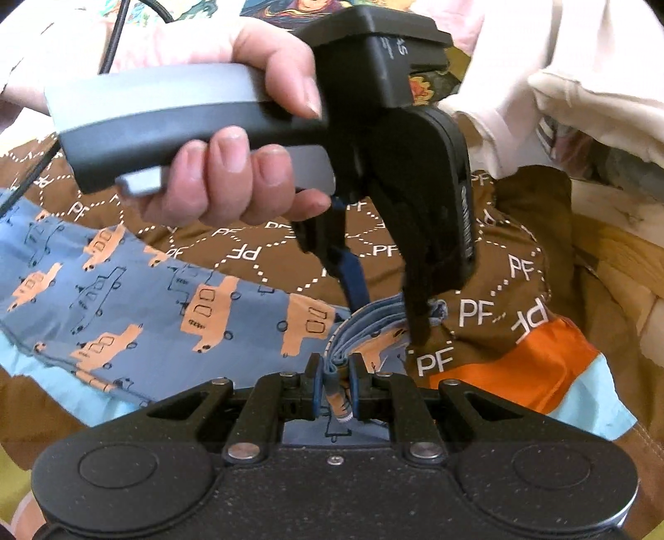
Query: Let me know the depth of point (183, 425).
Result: approximately 6.1 centimeters
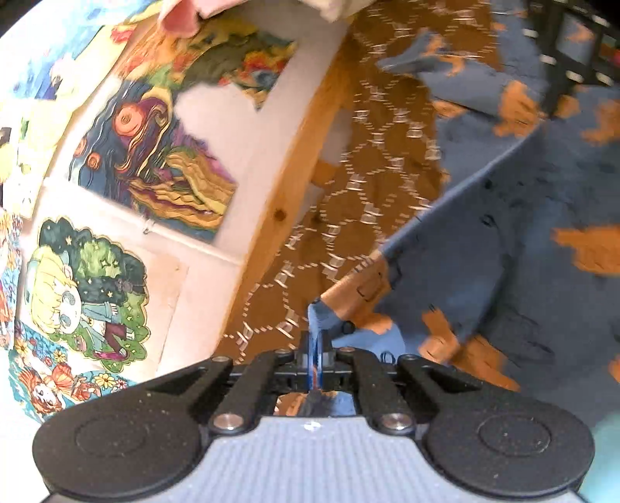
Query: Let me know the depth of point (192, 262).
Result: approximately 50.7 centimeters
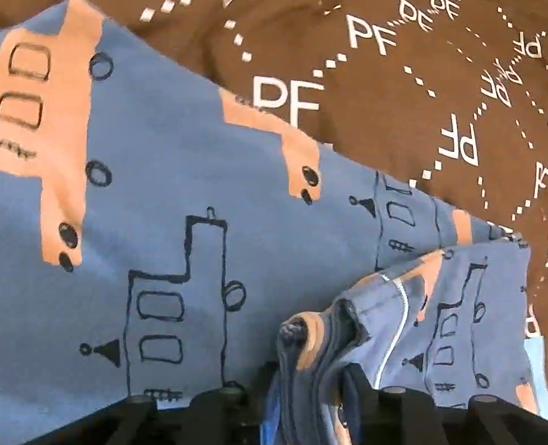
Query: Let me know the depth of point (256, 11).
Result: approximately 18.5 centimeters
